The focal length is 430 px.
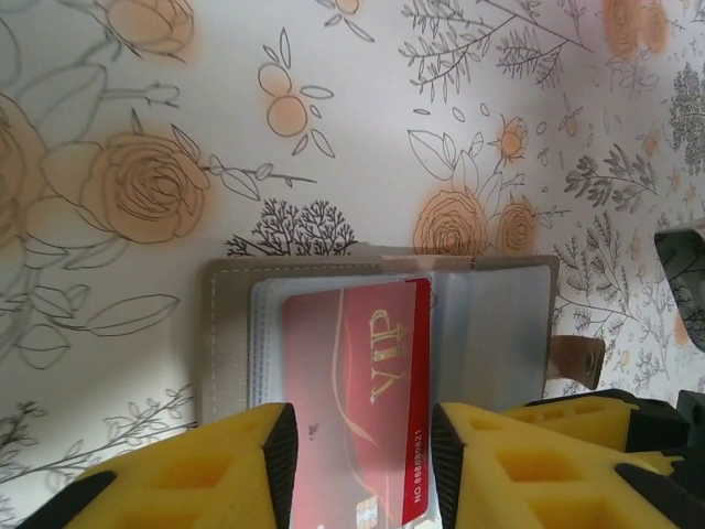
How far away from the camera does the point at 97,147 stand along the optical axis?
0.096m

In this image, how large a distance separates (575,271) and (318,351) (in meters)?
0.159

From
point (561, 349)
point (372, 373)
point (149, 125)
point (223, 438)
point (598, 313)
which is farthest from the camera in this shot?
point (598, 313)

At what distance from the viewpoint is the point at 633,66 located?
0.780 ft

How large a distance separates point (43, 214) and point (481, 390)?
14.8cm

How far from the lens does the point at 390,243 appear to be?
5.78 inches

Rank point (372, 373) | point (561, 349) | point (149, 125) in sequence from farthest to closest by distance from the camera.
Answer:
1. point (561, 349)
2. point (372, 373)
3. point (149, 125)

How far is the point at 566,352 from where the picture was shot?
0.669 ft

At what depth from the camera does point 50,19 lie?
0.089 m

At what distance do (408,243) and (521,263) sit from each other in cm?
5.6

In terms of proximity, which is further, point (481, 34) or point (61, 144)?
point (481, 34)

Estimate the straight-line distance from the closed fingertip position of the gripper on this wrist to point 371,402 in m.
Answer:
0.041

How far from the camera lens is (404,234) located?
0.150m

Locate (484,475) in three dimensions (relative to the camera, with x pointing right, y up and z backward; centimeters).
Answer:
(1.8, -3.0, -6.1)

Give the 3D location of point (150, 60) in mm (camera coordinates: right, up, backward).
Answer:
(-49, 49, -101)

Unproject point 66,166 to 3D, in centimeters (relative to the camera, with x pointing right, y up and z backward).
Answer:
(-6.3, 2.2, -9.3)

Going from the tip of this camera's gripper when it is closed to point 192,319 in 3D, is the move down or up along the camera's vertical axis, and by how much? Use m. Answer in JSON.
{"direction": "up", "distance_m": 0.020}

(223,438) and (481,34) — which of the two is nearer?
(223,438)

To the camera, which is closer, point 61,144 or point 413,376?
point 61,144

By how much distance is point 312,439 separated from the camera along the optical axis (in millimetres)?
122

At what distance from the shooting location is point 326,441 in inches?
4.91

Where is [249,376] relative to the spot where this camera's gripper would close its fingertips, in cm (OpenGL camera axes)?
(-3.0, 0.5, -1.9)

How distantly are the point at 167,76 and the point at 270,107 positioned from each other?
2.7cm

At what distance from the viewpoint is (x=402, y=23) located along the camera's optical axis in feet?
0.467

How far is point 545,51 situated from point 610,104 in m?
0.064

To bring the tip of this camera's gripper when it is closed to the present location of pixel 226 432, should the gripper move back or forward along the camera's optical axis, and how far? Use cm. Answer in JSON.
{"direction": "back", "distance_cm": 1.8}
